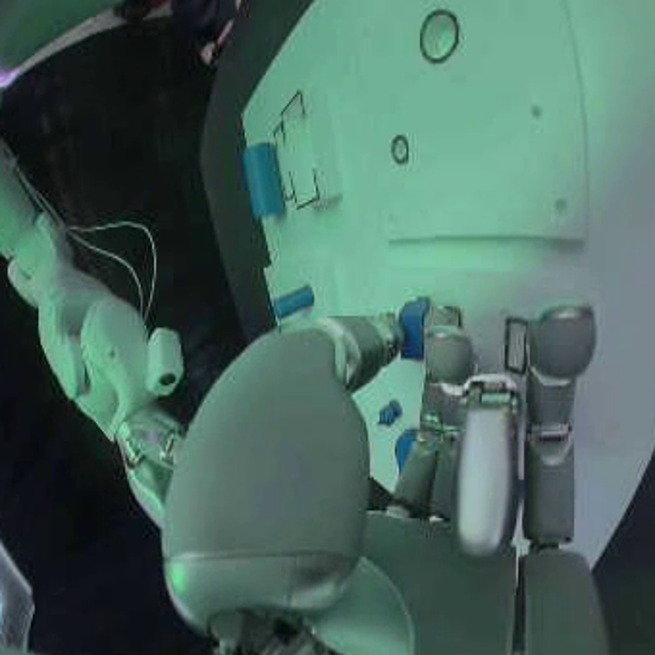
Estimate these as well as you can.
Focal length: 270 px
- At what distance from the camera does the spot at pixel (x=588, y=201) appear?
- 0.067 metres
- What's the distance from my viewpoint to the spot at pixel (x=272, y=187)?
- 0.257 metres
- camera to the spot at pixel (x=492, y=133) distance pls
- 0.090 metres
